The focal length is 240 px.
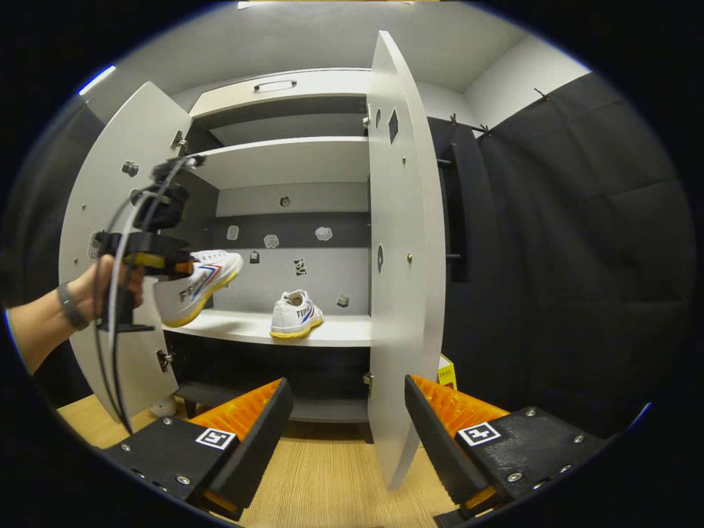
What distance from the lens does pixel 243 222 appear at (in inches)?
26.49

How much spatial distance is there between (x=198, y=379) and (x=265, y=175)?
0.672 metres

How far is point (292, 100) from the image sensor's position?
436 millimetres

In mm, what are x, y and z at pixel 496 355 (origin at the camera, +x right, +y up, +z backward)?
(628, -438, -796)

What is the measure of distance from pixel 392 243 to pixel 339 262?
44.4 cm

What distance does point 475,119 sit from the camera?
149.9 cm

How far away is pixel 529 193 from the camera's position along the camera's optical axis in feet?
2.342

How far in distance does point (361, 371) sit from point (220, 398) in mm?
402

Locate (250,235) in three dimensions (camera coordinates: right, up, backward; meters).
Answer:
(-0.313, 0.101, -0.673)

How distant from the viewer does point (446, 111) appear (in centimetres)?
148.1

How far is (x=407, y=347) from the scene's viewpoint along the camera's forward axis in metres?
0.189

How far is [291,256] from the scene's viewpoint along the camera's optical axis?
2.226 feet

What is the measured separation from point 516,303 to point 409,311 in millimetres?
856

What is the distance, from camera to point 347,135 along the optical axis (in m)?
0.639

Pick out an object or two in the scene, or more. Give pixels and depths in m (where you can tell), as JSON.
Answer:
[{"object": "black cloth wall", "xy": [571, 257]}, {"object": "yellow box", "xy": [446, 370], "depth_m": 0.444}]

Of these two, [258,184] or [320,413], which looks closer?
[320,413]

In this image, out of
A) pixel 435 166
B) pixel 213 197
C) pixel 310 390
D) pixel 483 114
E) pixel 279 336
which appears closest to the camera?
pixel 435 166

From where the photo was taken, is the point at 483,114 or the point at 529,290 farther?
the point at 483,114
